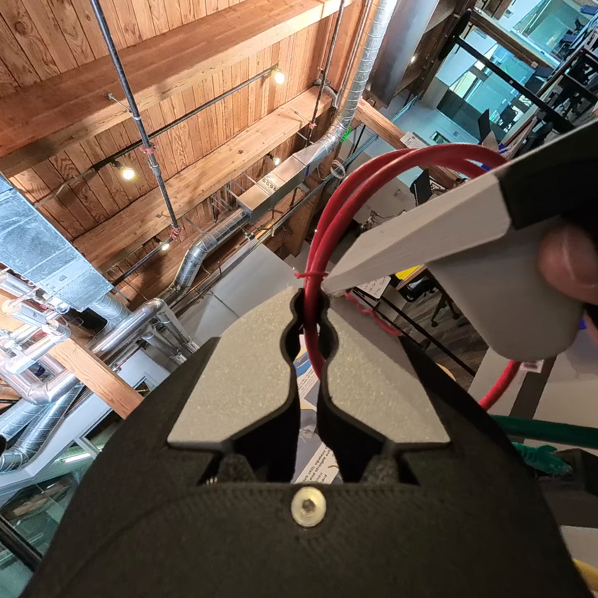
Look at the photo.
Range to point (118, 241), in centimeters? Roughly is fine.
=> 296cm
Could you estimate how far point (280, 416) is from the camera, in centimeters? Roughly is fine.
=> 7cm
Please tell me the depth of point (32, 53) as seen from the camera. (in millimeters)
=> 1844mm
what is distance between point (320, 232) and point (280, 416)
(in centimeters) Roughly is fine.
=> 8cm
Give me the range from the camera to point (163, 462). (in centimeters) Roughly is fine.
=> 6cm
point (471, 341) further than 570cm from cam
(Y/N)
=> N
